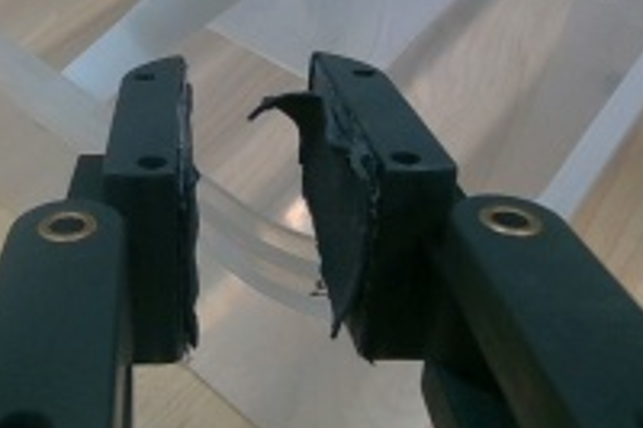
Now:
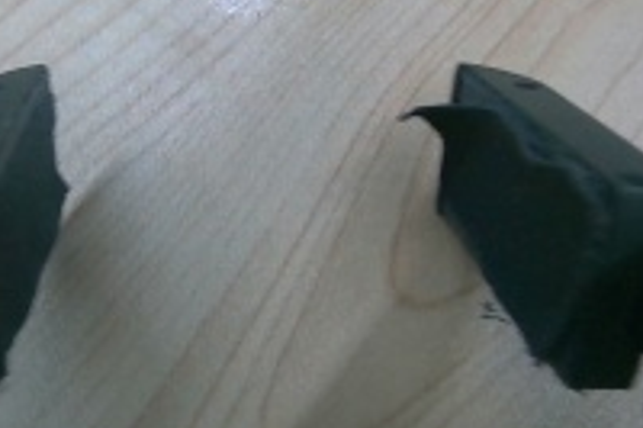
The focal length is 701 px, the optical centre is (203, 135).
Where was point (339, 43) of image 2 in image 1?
out of view
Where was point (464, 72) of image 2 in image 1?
on the gripper
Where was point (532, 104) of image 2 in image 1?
on the gripper
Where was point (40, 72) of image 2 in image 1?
on the gripper
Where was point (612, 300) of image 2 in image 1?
on the gripper
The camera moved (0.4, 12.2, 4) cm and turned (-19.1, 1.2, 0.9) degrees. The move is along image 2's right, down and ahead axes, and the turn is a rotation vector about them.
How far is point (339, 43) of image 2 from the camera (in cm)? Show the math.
In image 1: out of view, so can't triangulate
Depth by eye ~ 12.1 cm
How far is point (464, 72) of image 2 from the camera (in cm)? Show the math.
In image 1: it moves with the camera, so can't triangulate
Depth by eye ~ 9.4 cm
